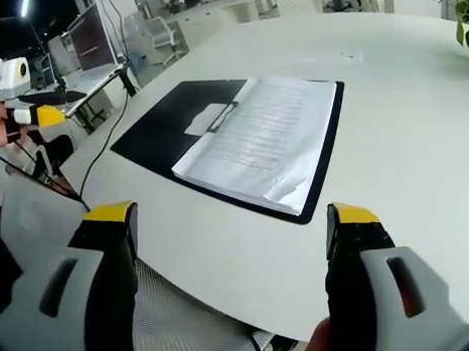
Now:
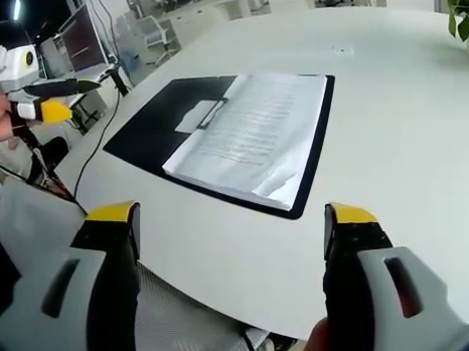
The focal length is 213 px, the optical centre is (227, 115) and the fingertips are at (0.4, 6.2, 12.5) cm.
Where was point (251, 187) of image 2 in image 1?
[261, 192]
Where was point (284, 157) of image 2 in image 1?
[294, 163]
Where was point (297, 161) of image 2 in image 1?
[307, 167]
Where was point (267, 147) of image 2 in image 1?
[277, 152]
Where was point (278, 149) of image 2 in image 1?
[288, 155]
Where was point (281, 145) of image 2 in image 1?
[291, 150]
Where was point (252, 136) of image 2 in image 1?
[262, 141]
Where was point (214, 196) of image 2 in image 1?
[224, 200]
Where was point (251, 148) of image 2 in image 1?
[261, 153]
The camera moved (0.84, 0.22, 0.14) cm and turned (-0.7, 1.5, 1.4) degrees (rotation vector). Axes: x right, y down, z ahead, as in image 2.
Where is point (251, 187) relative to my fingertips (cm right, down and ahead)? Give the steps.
Match in image 1: (261, 192)
Lens distortion: small
Without the rotation = (261, 192) rotated by (0.7, -1.5, -1.4) degrees = (257, 188)
Disparity in x = 257 - 251 = 6 px, too small to triangulate
Depth ~ 24.8 cm
Right of the camera ~ 2.9 cm
Down from the camera ~ 8.8 cm
From the fingertips = (right, down, depth) - fingertips = (2.9, 8.8, 24.8) - (0.4, 6.2, 12.5) = (2.5, 2.6, 12.3) cm
Is that point where the fingertips would close? no
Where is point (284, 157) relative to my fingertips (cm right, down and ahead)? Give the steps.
Match in image 1: (294, 163)
Lens distortion: small
Without the rotation = (294, 163) rotated by (0.7, -1.5, -1.4) degrees = (289, 158)
Disparity in x = 289 - 284 = 5 px, too small to triangulate
Depth ~ 27.2 cm
Right of the camera ~ 7.5 cm
Down from the camera ~ 5.6 cm
From the fingertips = (right, down, depth) - fingertips = (7.5, 5.6, 27.2) - (0.4, 6.2, 12.5) = (7.1, -0.6, 14.7) cm
Is that point where the fingertips would close? no
